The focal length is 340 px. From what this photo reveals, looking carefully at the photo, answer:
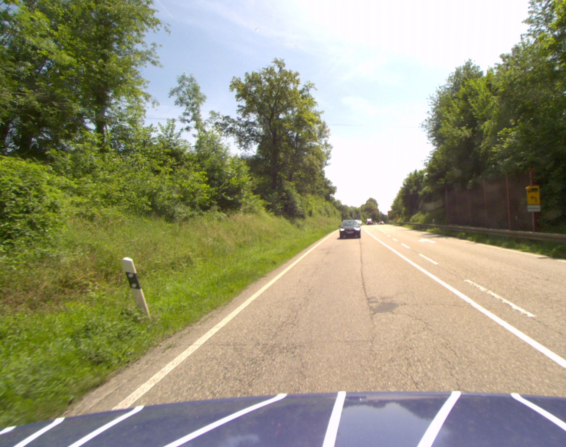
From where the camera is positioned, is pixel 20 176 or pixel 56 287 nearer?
pixel 56 287

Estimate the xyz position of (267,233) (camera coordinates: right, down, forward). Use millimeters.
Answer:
(-796, 665, 23607)

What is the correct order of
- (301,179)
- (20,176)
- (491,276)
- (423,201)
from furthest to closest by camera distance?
(423,201) > (301,179) > (20,176) > (491,276)

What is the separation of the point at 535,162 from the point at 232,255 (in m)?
16.6

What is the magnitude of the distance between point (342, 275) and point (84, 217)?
25.1ft

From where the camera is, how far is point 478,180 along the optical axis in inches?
1107

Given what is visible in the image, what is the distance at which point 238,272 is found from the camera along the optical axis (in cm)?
1010

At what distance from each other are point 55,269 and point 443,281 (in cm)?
851

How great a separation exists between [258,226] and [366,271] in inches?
480

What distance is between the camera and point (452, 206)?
3219 cm

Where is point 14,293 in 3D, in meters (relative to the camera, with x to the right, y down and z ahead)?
(-4.39, 1.18, 6.63)

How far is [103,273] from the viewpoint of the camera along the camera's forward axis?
884 centimetres

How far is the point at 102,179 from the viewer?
1417 cm

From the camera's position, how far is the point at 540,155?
55.6 feet

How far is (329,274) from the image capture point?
33.3ft

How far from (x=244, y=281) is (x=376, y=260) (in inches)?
216

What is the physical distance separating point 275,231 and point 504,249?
50.1 feet

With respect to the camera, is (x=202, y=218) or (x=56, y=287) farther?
(x=202, y=218)

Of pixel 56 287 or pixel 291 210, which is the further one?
pixel 291 210

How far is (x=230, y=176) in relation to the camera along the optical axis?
22.0 metres

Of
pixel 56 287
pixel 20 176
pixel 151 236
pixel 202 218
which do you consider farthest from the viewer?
pixel 202 218

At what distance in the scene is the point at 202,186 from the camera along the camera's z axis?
20477mm

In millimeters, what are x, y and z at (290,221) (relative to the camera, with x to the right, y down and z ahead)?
(1102, -213, 34733)
